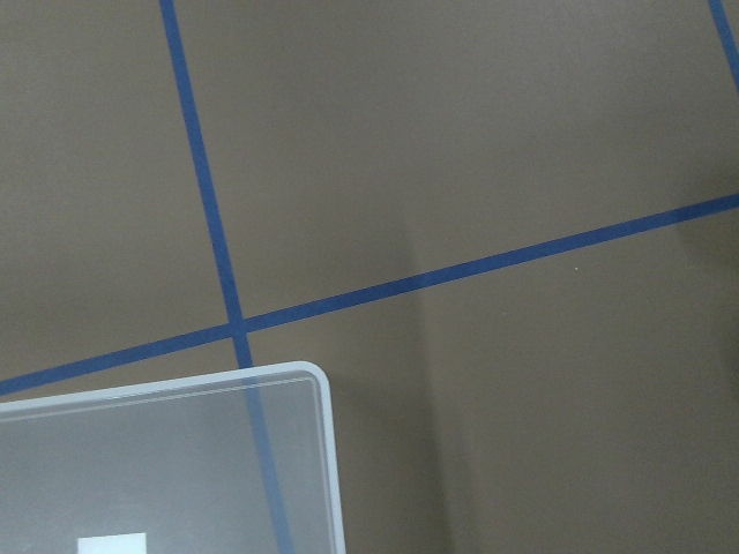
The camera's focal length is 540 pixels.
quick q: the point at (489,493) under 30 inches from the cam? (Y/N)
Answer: Y
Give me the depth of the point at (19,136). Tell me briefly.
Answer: I'd estimate 14.9 inches.
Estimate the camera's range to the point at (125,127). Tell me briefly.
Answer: Looks like 15.0 inches.
